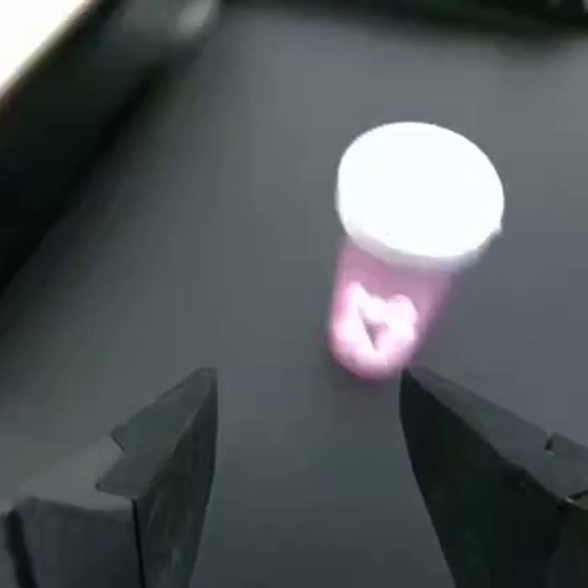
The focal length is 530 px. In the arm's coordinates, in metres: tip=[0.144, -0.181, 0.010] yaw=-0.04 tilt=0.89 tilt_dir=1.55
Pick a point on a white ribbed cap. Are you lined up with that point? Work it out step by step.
White ribbed cap: at (420, 182)
Where the gripper would land, going straight down: (303, 414)
Offset right in the image ≈ 0.018 m
Offset up in the image ≈ 0.022 m
Image right, in the arm's axes = (cos(yaw), sin(yaw)) = (cos(-0.04), sin(-0.04)) = (0.999, -0.040)
Image up, in the arm's axes = (-sin(yaw), cos(yaw)) = (0.040, 0.999)
Move = offset right × image right + offset up × image up = 0.018 × (0.999, -0.040) + 0.022 × (0.040, 0.999) = (0.019, 0.021) m
Goal = tip + move = (0.144, -0.181) + (0.019, 0.021) = (0.163, -0.160) m
Distance to move = √(0.019² + 0.021²) = 0.028 m
Lined up (within 0.02 m)? 0.028 ≥ 0.02, so no
